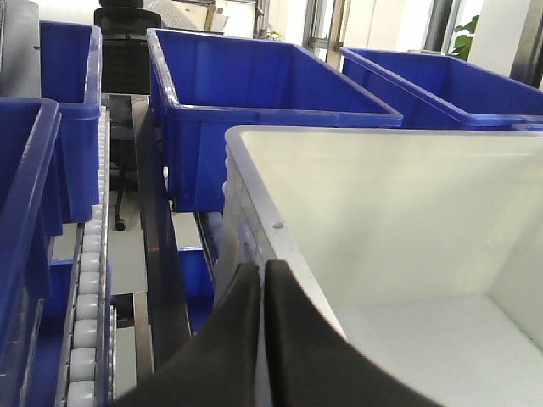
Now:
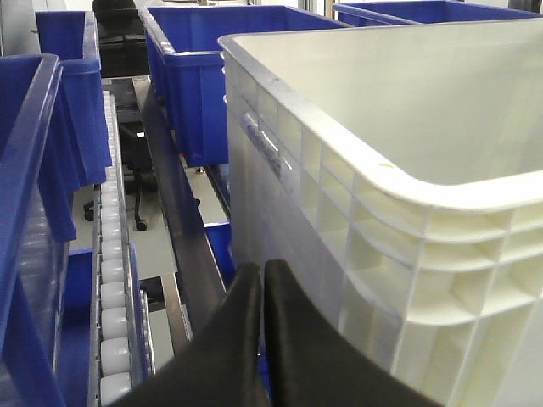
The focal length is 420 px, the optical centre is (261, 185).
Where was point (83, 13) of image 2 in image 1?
[89, 29]
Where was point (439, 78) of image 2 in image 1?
[438, 182]
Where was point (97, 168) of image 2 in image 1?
[84, 207]
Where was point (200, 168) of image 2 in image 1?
[189, 213]
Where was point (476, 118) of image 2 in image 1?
[468, 219]
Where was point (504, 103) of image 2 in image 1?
[497, 208]
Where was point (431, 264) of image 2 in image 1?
out of view
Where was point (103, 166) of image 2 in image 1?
[90, 205]
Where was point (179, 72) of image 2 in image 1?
[180, 124]
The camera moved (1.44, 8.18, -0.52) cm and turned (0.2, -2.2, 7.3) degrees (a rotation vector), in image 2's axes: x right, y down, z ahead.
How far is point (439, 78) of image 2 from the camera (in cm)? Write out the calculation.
In image 1: (438, 182)
Lens distortion: small
Without the rotation = (438, 182) rotated by (-0.2, 2.2, -7.3) degrees = (455, 160)
Parallax in y = 160 - 78 = 82 px
Pixels from centre = 160 - 185 = -25 px
Depth = (focal length * move down - pixels from centre * move ahead) / parallax = (420 * 8.18 - (-25) * (-0.52)) / 82 = (3435.6 - 13) / 82 = 3422.6 / 82 = 41.7 cm
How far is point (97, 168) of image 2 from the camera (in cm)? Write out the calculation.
In image 1: (84, 207)
Lens distortion: small
Without the rotation = (84, 207) rotated by (-0.2, 2.2, -7.3) degrees = (107, 229)
Parallax in y = 229 - 168 = 61 px
Pixels from centre = 229 - 185 = 44 px
Depth = (focal length * move down - pixels from centre * move ahead) / parallax = (420 * 8.18 - 44 * (-0.52)) / 61 = (3435.6 - (-22.88)) / 61 = 3458.48 / 61 = 56.7 cm
